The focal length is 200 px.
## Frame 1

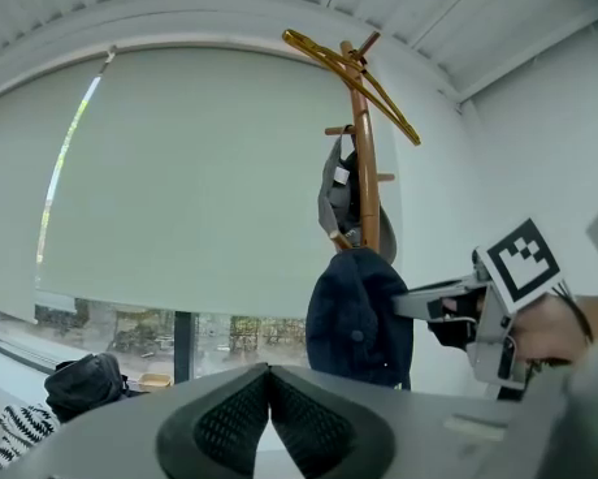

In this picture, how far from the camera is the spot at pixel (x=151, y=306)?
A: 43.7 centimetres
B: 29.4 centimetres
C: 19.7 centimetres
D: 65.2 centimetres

D

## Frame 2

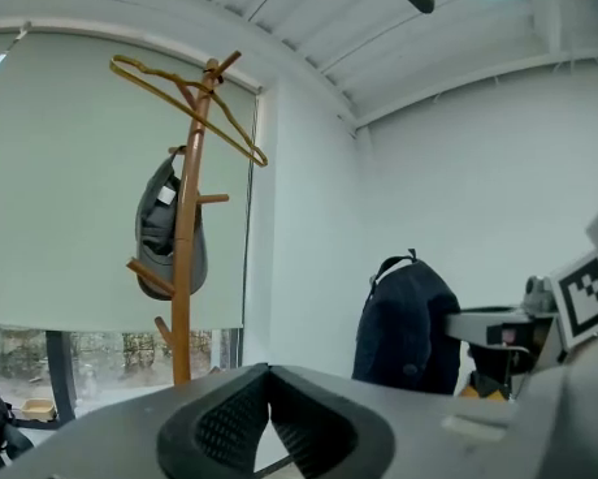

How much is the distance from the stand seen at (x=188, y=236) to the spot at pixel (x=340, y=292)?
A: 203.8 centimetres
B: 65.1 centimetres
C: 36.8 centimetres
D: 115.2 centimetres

D

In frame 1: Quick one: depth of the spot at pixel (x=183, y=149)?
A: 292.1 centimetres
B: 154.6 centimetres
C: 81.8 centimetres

C

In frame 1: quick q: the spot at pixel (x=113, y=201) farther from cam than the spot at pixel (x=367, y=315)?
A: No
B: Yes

B

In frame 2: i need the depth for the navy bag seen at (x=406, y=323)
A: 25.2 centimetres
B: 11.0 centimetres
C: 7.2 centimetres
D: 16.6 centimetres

D

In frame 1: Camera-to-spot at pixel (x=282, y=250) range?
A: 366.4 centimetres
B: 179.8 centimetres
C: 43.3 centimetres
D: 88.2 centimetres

D

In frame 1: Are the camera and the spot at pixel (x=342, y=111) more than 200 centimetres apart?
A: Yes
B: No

B

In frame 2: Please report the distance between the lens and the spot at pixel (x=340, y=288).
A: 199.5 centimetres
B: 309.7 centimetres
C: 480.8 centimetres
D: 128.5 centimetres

D

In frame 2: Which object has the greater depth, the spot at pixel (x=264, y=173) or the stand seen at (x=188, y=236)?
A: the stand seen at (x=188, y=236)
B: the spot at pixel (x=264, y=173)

B

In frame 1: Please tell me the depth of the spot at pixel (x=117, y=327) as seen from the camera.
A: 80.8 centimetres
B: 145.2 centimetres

A

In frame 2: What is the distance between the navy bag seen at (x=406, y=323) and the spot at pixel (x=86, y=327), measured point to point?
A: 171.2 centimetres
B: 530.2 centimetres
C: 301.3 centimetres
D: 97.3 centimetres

D

